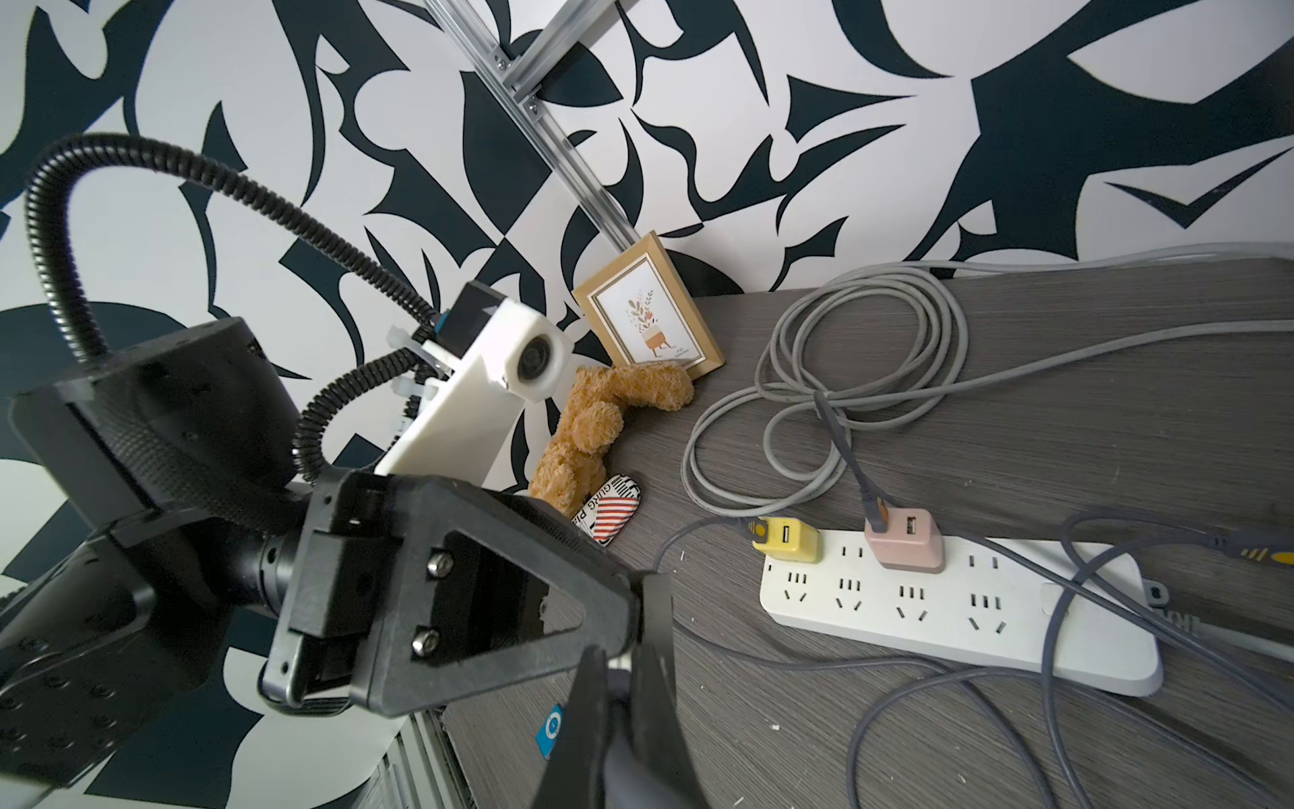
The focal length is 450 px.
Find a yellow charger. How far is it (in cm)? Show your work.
Position in the image: (785, 538)
Endpoints: (750, 536), (821, 542)
Size in pixels = sqrt((821 - 750)^2 + (542 - 536)^2) = 71 px
True size ≈ 6.0 cm
Distance = focal length * true size / size in pixels = 450 * 6.0 / 71 = 38.0 cm
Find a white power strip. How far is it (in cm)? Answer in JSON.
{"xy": [946, 616], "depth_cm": 30.4}
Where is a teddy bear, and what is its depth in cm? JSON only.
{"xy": [596, 427], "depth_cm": 59.2}
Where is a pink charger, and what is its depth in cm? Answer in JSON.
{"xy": [902, 543], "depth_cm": 30.4}
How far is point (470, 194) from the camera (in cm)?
62.4
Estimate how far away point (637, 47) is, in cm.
49.1
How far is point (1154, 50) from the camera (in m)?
0.298
